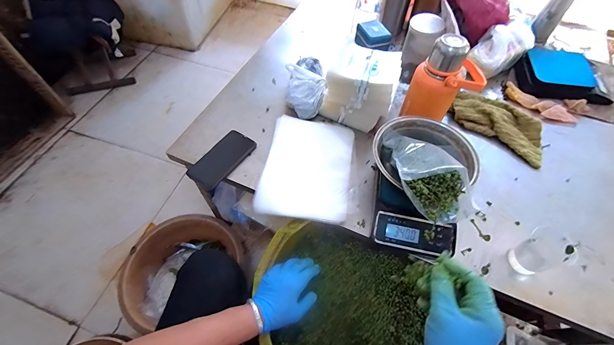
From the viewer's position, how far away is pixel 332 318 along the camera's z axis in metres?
0.507

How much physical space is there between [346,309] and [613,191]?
0.614 metres

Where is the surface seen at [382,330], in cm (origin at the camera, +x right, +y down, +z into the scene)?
(13.7, 28.7, 51.8)

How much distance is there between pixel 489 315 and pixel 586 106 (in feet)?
2.452

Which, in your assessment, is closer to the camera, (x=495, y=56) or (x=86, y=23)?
(x=495, y=56)

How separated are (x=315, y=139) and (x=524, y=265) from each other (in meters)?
0.464

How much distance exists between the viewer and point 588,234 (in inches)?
21.36

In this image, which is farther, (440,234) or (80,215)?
(80,215)

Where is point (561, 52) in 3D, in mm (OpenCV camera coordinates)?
(730, -343, 818)

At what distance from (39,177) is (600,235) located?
161.6 cm

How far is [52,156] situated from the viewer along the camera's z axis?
3.569 feet

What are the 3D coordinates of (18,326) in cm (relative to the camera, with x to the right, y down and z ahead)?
(-82.7, 44.1, 81.9)

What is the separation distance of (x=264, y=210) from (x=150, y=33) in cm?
132.2

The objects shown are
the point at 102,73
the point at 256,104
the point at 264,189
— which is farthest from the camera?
the point at 102,73

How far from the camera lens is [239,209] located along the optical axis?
2.350 feet

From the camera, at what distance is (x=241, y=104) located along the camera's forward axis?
2.369ft

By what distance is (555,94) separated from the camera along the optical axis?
2.501 ft

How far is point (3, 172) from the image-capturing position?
103.6 centimetres

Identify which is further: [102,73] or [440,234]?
[102,73]

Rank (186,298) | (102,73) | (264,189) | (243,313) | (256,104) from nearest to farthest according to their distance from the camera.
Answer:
(243,313)
(186,298)
(264,189)
(256,104)
(102,73)

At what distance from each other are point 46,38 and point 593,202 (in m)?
1.738

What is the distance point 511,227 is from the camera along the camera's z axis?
0.560 m

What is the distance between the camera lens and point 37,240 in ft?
3.172
